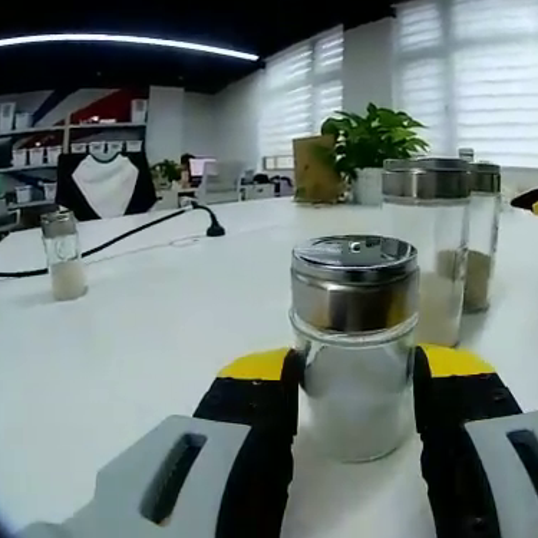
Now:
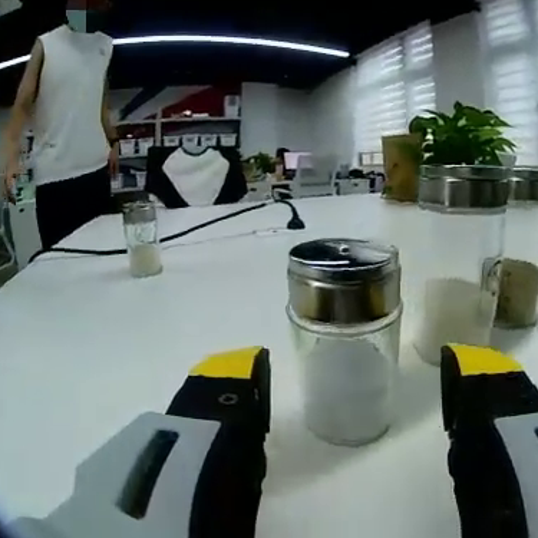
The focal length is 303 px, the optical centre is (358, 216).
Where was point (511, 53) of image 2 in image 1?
[424, 58]
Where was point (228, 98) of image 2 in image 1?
[136, 102]
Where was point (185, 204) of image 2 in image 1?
[96, 216]
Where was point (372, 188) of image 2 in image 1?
[277, 193]
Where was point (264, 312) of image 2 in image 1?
[209, 327]
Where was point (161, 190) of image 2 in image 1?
[71, 201]
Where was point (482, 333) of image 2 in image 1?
[452, 325]
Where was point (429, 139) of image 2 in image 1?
[341, 141]
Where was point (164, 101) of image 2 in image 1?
[73, 105]
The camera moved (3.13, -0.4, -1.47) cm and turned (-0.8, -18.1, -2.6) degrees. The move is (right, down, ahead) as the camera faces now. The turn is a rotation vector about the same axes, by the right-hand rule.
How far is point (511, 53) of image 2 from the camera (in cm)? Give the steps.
Match in image 1: (424, 58)
Lens distortion: too large to triangulate
Estimated depth: about 218.9 cm
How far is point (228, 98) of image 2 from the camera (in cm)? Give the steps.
Match in image 1: (136, 102)
Lens distortion: too large to triangulate
Estimated depth: about 462.5 cm
